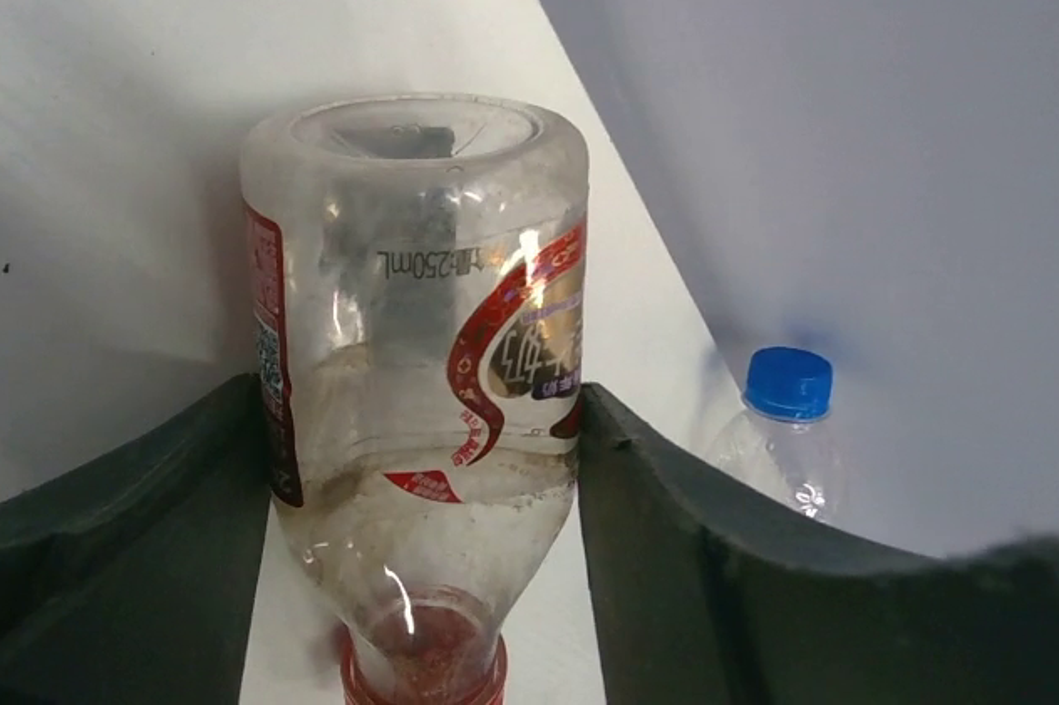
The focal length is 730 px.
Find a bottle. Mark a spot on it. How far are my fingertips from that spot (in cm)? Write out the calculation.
Where the fingertips would meet: pixel (421, 394), depth ≈ 14.9 cm
Bottle: pixel (418, 193), depth ≈ 10.2 cm
Ahead = object depth − fingertip depth = 10.2 − 14.9 = -4.7 cm
Right of the fingertips ≈ 0.1 cm
Down from the fingertips ≈ -3.4 cm
Straight-line distance = √(ahead² + right² + down²) = √((-4.7)² + 0.1² + (-3.4)²) = 5.8 cm
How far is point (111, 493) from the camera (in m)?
0.086
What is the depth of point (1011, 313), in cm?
19.5
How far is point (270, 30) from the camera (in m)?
0.131
